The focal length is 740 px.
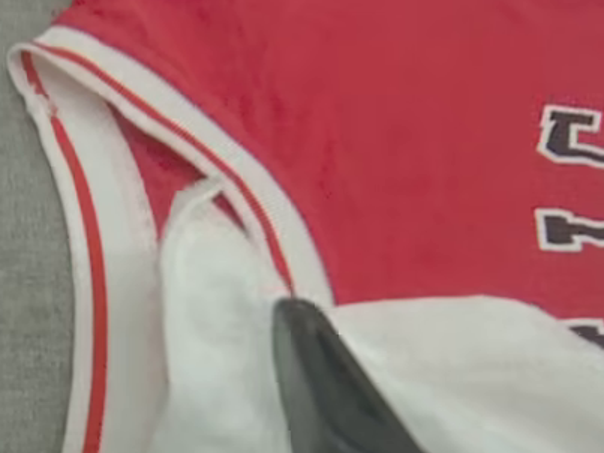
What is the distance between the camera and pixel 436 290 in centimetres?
20.3

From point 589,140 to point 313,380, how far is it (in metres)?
0.184

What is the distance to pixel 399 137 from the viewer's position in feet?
0.744

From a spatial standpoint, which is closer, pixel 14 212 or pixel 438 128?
pixel 14 212

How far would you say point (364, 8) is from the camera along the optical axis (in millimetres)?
249

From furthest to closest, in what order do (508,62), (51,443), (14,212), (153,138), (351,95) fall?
(508,62) → (351,95) → (153,138) → (14,212) → (51,443)

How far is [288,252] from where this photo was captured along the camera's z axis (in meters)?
0.192

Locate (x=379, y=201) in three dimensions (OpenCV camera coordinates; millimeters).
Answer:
(20, -7, 212)

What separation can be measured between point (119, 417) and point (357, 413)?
89 mm

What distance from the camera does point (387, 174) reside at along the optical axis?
8.59 inches

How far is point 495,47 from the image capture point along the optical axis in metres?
0.260

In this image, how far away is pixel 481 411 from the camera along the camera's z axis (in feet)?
0.580

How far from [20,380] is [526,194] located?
0.496 ft

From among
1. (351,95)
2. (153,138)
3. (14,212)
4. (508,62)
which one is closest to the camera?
(14,212)

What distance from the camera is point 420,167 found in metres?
0.224

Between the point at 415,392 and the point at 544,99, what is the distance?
121 millimetres

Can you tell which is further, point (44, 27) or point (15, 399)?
point (44, 27)

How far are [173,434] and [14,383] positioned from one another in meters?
0.043

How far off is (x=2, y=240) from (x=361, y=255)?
0.305 ft

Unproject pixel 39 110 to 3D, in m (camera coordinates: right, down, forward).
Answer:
(-0.070, -0.033, 0.192)

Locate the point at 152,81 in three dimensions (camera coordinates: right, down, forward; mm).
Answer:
(-41, -41, 202)

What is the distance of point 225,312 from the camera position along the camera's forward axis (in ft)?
0.501

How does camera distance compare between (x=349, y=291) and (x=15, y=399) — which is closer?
(x=15, y=399)
